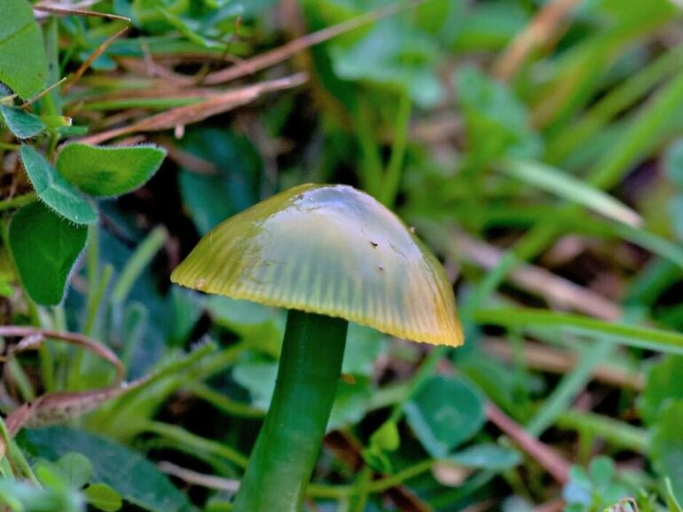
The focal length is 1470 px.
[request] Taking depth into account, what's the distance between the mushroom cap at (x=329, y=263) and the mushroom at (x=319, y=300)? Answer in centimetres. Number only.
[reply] 0.4
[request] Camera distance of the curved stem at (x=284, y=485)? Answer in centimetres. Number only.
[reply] 14.4
